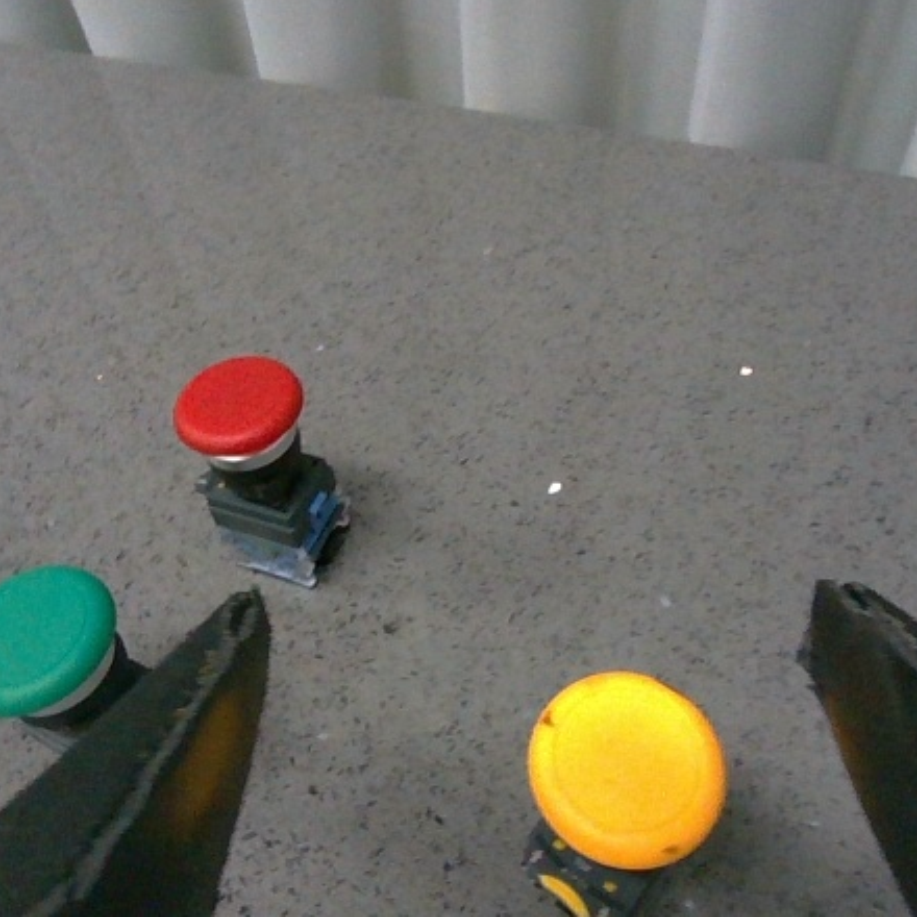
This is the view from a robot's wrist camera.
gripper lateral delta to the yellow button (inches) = right by 1.1
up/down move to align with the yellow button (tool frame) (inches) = down by 2.8
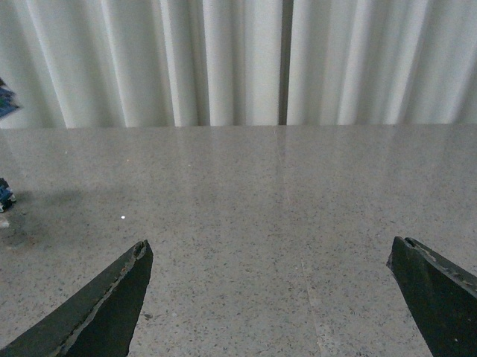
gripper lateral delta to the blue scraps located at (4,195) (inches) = left by 12.9
